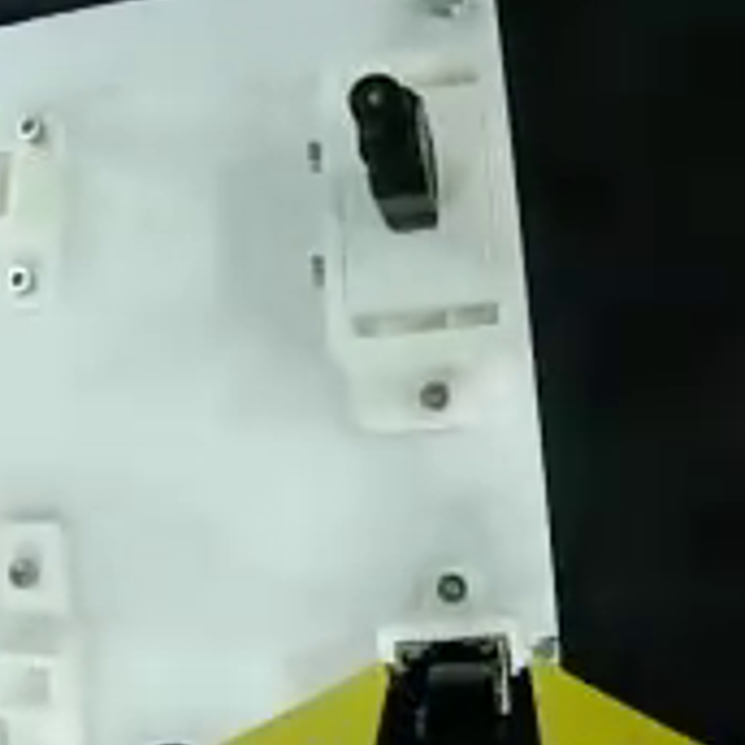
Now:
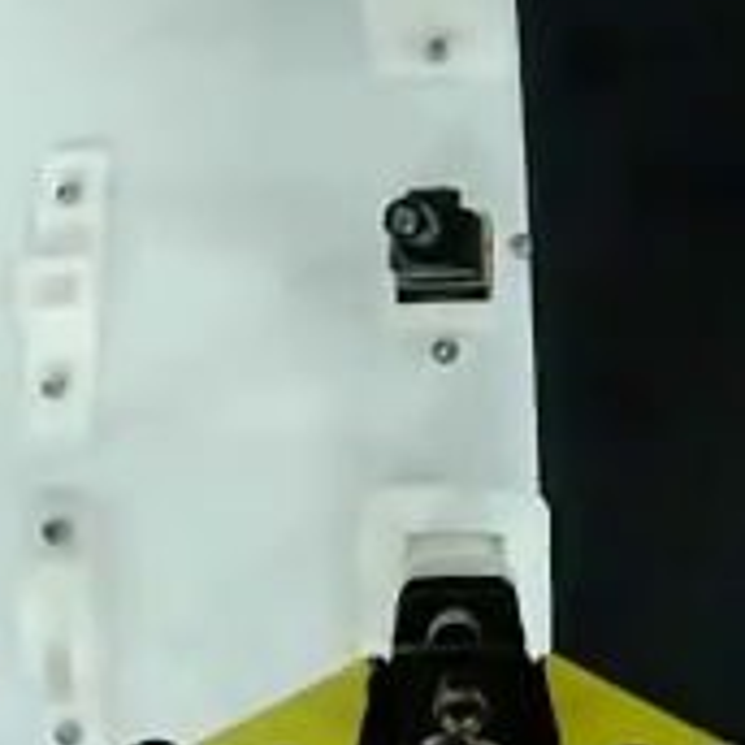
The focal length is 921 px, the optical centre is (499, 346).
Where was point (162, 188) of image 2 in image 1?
[130, 571]
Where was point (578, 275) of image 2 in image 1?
[619, 654]
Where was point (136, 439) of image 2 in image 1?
out of view
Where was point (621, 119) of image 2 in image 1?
[665, 455]
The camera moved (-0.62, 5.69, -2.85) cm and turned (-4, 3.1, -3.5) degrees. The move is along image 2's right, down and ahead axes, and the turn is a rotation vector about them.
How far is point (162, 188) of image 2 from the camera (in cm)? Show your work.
Match in image 1: (130, 571)
Lens distortion: too large to triangulate
Depth by eye ≈ 17.6 cm
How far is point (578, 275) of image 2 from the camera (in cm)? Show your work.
Match in image 1: (619, 654)
Lens distortion: too large to triangulate
Depth by eye ≈ 18.2 cm
